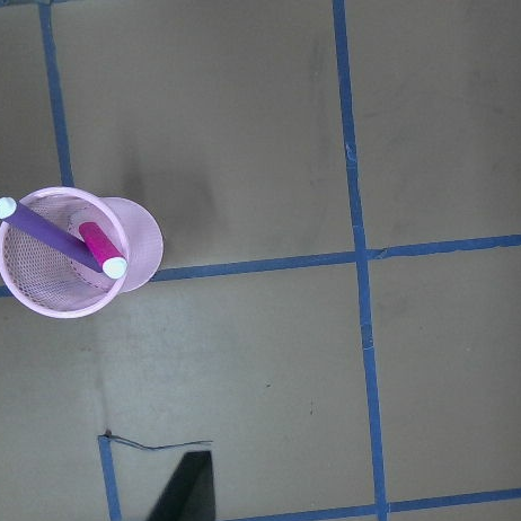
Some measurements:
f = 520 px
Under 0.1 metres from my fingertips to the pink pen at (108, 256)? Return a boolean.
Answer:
false
